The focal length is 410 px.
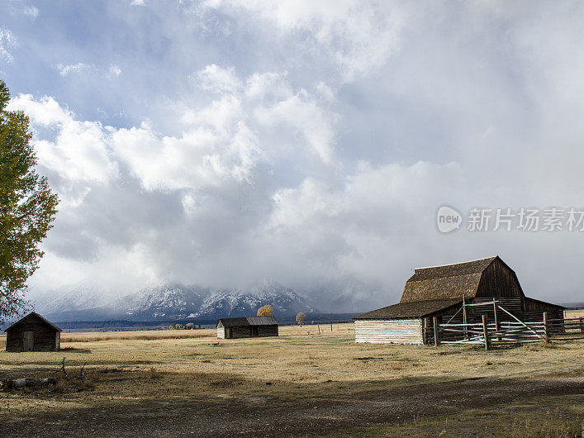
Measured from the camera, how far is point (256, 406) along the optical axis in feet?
44.5

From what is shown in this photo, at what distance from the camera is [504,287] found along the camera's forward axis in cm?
4527

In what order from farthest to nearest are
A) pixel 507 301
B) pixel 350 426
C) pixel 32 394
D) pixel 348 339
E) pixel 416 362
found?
pixel 348 339, pixel 507 301, pixel 416 362, pixel 32 394, pixel 350 426

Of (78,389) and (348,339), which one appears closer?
(78,389)

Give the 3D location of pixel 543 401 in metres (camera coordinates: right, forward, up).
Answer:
(7.52, 12.37, -5.46)

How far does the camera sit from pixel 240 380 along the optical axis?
19971 millimetres

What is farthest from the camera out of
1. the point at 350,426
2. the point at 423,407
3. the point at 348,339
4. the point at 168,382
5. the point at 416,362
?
the point at 348,339

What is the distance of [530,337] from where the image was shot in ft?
113

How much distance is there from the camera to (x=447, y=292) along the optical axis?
4608 centimetres

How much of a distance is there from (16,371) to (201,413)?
68.6 feet

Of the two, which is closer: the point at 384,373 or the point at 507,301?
the point at 384,373

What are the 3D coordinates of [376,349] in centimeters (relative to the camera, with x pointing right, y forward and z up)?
(751, 3672, -1159)

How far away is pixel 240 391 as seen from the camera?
16801 millimetres

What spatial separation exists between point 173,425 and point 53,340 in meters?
48.4

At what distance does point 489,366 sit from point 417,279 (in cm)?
3224

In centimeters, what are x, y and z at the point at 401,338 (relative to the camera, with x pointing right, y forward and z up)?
(1098, 4152, -1202)

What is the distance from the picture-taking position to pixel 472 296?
42025 mm

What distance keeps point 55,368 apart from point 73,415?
18705 mm

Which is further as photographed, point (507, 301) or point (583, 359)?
point (507, 301)

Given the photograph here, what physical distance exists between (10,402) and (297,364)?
52.3ft

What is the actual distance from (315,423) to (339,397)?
13.0ft

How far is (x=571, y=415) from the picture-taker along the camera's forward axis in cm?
1039

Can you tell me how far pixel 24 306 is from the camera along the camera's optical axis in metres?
21.2
